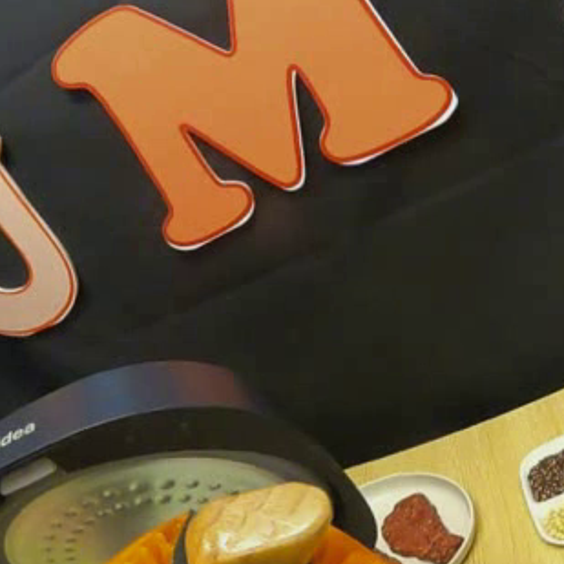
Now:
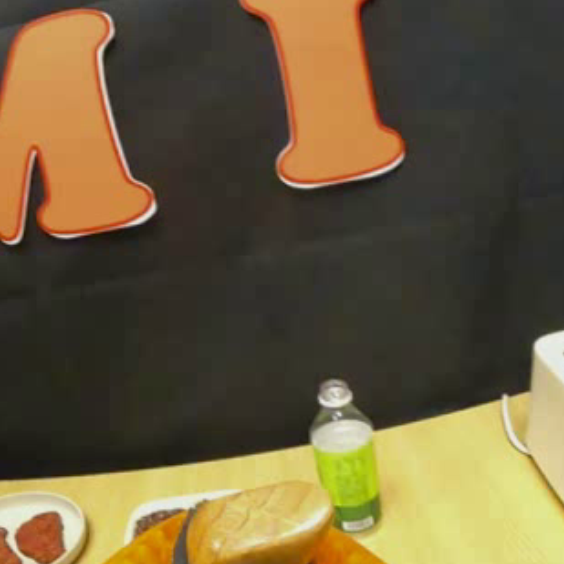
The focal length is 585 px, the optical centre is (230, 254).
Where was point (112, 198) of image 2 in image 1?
[403, 100]
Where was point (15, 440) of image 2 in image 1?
[342, 422]
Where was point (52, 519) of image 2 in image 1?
[419, 503]
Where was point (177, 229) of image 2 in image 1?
[480, 121]
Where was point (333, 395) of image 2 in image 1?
out of view
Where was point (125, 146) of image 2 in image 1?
[399, 37]
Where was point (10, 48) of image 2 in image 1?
out of view
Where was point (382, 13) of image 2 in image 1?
out of view
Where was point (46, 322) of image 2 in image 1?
[365, 270]
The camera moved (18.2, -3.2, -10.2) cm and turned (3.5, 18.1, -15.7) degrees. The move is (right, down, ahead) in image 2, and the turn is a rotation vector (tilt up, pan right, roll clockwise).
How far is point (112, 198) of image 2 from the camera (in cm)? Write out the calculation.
In image 1: (403, 100)
Lens distortion: too large to triangulate
Estimated depth ≈ 72.2 cm
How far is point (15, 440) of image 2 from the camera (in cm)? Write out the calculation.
In image 1: (342, 422)
Lens distortion: too large to triangulate
Estimated depth ≈ 83.6 cm
